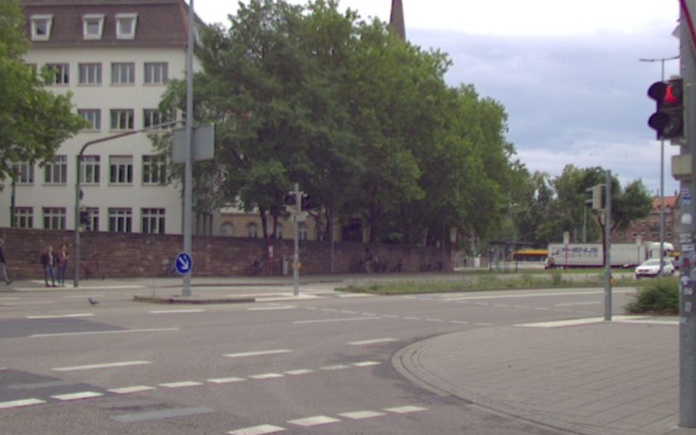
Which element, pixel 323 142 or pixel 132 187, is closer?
pixel 323 142

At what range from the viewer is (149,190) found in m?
59.1

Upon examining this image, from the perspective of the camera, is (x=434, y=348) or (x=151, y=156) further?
(x=151, y=156)

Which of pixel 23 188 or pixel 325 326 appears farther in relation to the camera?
pixel 23 188

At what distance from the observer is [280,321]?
17323 mm

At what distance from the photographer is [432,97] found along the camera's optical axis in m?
58.5

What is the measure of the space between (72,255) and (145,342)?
24751 mm

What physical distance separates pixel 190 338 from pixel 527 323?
6878 millimetres

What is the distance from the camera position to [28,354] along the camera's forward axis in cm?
1127

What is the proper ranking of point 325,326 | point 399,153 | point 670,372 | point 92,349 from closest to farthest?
1. point 670,372
2. point 92,349
3. point 325,326
4. point 399,153

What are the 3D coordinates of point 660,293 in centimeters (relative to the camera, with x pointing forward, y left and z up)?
(2350, -819, -193)

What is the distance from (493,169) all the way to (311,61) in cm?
2837

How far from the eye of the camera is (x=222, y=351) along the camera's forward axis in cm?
1234

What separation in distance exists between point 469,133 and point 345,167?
19.3m

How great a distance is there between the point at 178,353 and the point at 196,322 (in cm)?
513

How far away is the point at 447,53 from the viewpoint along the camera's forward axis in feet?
232

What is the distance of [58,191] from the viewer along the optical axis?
5947 centimetres

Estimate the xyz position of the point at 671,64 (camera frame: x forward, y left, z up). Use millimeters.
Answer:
(8136, -2936, 1361)

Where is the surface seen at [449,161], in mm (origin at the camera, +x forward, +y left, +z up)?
(59535, -6801, 3689)

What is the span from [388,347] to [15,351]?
5.36 metres

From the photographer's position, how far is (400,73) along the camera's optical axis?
201 ft

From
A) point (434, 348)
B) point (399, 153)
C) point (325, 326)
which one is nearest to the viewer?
point (434, 348)

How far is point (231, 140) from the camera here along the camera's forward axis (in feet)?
160
